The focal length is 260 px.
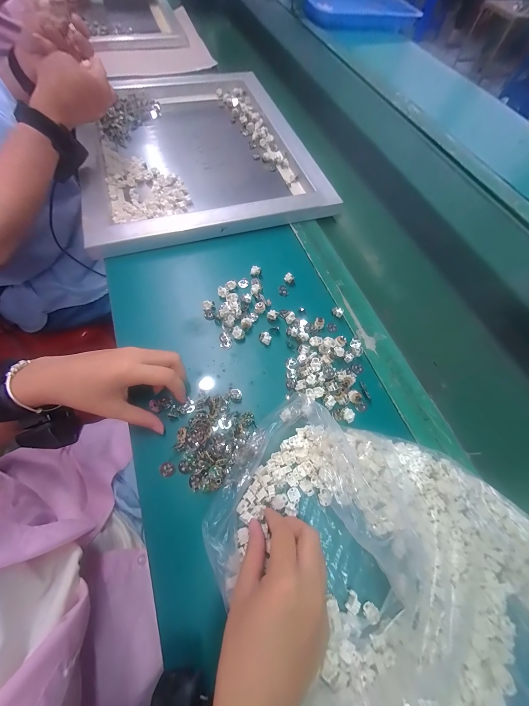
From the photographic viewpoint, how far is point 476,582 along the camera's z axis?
0.239 metres

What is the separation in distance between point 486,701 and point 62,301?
0.764m

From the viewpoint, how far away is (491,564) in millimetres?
245

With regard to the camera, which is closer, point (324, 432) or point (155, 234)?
point (324, 432)

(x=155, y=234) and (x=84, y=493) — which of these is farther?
(x=155, y=234)

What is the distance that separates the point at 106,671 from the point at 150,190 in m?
0.648

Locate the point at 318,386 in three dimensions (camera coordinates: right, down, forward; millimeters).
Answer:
(66, 40, 316)

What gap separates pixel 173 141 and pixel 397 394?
2.107 feet

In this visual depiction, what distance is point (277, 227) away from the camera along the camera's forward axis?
44.8 centimetres

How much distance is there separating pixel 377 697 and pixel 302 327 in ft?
1.094

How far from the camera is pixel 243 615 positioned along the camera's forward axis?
179 millimetres

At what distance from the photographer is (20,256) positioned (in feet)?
1.491

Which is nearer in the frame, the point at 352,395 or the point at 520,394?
the point at 352,395

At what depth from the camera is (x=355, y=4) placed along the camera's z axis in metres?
0.967

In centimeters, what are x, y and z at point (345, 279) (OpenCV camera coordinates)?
(12.8, -11.6, 41.2)

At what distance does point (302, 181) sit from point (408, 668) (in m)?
0.652

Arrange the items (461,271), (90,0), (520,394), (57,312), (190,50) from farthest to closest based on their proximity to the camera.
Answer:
(90,0)
(190,50)
(57,312)
(461,271)
(520,394)

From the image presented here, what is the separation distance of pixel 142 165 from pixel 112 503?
0.570 metres

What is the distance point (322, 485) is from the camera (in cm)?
27.3

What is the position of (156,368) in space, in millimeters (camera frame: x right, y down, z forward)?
(-110, 15, 263)

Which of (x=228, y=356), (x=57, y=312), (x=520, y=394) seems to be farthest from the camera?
(x=57, y=312)

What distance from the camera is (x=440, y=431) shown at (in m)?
0.312

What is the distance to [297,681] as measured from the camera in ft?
0.536
